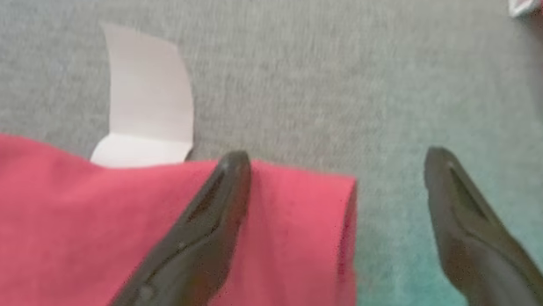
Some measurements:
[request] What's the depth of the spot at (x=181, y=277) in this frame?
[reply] 7.6 centimeters.
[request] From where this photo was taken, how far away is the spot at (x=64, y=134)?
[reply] 13.7 centimeters.
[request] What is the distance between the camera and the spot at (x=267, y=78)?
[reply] 14.5 centimeters.
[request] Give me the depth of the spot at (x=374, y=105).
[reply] 13.9 centimeters.
